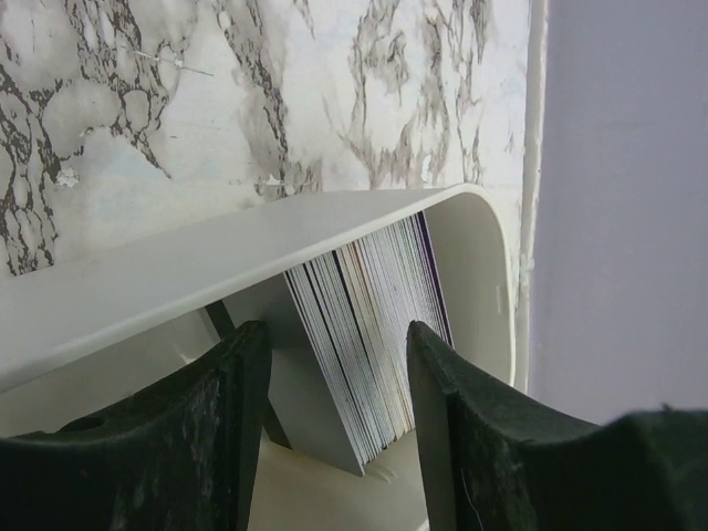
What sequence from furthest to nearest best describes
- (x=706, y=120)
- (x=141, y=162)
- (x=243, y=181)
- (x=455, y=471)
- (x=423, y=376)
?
(x=706, y=120)
(x=243, y=181)
(x=141, y=162)
(x=423, y=376)
(x=455, y=471)

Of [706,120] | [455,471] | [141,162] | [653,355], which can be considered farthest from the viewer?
[653,355]

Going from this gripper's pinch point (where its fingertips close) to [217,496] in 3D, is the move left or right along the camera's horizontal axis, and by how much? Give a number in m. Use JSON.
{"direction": "left", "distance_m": 0.021}

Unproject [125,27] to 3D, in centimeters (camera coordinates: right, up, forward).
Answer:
(-7.1, 7.4, 14.7)

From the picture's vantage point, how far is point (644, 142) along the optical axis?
0.337 meters

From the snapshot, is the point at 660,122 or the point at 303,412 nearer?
the point at 303,412

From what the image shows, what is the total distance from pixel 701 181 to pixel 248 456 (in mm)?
339

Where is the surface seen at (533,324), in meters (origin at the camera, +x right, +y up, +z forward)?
(0.154, -0.051, 0.409)

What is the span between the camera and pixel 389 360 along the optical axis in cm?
17.1

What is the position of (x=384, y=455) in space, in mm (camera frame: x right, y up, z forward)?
(11, -69, 175)

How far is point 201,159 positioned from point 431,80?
0.152 m

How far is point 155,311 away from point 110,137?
0.289ft

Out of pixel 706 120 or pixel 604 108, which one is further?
pixel 604 108

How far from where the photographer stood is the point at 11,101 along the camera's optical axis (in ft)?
0.421

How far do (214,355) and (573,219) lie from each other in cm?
34.3

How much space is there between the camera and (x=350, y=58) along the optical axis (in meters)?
0.218

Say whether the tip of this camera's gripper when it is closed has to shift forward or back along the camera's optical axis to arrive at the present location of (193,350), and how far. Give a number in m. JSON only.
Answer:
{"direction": "forward", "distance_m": 0.024}

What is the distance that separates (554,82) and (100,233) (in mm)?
357

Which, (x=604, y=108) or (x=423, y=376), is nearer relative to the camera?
(x=423, y=376)

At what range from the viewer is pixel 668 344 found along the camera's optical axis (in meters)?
0.338

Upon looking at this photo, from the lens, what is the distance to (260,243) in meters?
0.121

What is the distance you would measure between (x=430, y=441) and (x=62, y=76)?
14.0 cm

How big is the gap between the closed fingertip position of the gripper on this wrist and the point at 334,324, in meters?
0.002

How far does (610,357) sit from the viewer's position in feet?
1.206

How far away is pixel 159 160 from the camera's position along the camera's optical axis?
159mm

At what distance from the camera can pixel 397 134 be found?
0.814ft

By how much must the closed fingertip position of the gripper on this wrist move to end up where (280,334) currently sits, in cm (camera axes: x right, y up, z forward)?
(-1.8, -0.2, 0.4)
